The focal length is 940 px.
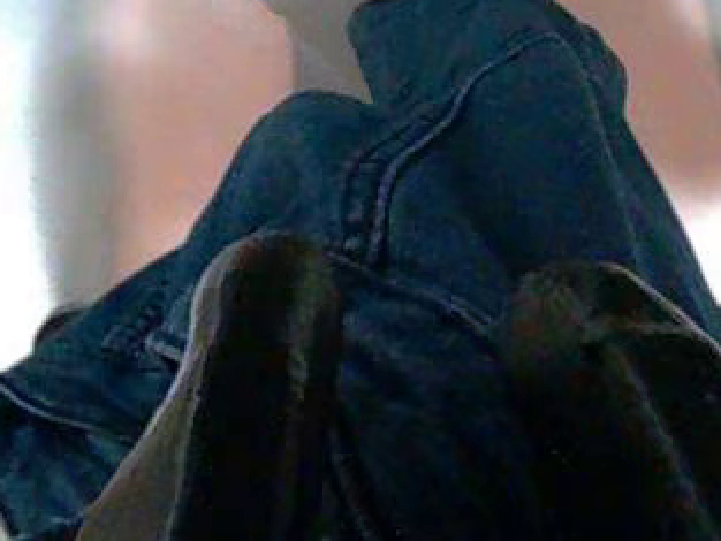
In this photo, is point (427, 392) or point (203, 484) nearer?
point (203, 484)

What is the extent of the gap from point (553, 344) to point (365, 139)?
0.078 metres

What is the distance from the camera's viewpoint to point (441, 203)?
0.465 feet

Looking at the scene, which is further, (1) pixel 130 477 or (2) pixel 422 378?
(2) pixel 422 378

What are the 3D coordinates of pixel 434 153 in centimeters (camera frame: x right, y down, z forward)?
(1.2, -1.9, 14.9)

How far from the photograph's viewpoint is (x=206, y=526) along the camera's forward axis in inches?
2.44

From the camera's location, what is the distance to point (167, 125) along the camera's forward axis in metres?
0.650

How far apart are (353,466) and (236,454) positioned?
30 millimetres

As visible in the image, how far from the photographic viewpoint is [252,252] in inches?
3.62

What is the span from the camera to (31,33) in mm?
656

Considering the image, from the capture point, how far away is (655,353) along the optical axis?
0.076 m

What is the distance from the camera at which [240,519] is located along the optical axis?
0.206ft

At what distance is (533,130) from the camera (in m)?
0.148

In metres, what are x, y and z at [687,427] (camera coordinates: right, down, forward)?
(0.024, 0.012, 0.069)

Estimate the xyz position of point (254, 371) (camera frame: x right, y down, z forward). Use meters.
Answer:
(-0.008, 0.008, 0.074)

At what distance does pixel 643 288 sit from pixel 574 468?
0.018m

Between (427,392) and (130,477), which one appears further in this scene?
(427,392)

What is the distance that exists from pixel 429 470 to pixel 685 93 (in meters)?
0.563

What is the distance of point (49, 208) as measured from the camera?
0.670m

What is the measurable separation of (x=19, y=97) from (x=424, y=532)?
2.115 ft

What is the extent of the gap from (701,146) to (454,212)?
51.3 centimetres
